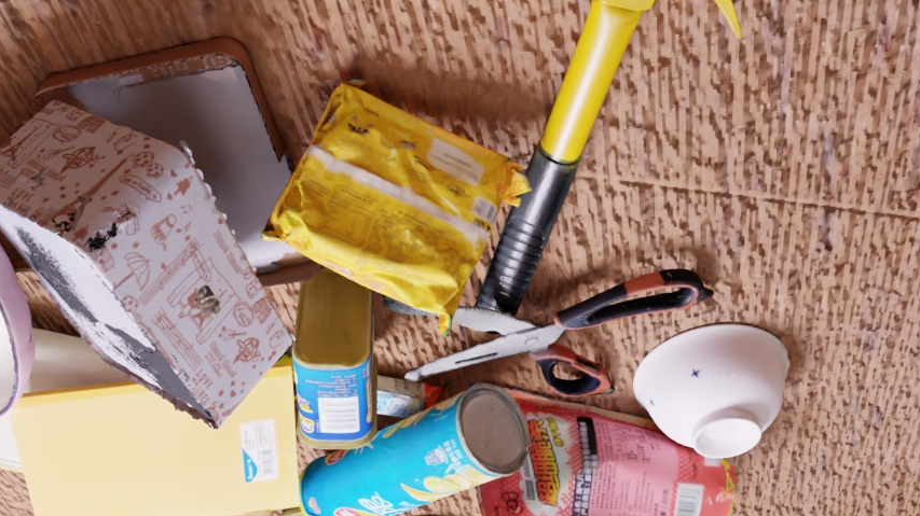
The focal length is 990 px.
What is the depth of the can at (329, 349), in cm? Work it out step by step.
Opposite edges: (330, 271), (338, 450)
Actual span parallel to the image plane ≈ 12.5 cm
Span in pixels = sqrt((338 - 330)^2 + (450 - 271)^2) = 179 px
Distance from the camera = focal length * actual span / span in pixels = 990 * 12.5 / 179 = 69.1 cm
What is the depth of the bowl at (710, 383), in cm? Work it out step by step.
Opposite edges: (632, 386), (785, 386)
Actual span parallel to the image plane ≈ 11.7 cm
Span in pixels = 785 - 632 = 153 px
Distance from the camera = focal length * actual span / span in pixels = 990 * 11.7 / 153 = 75.7 cm
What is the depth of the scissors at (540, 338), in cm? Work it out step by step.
Opposite edges: (415, 381), (688, 270)
Actual span parallel to the image plane ≈ 20.8 cm
Span in pixels = sqrt((688 - 415)^2 + (381 - 270)^2) = 295 px
Distance from the camera = focal length * actual span / span in pixels = 990 * 20.8 / 295 = 69.8 cm
